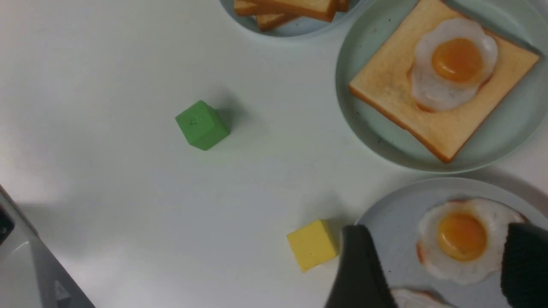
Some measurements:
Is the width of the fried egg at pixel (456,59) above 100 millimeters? no
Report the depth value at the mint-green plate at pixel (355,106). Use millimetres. 382 millimeters
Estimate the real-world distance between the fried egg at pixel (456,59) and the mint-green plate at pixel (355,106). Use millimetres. 96 millimeters
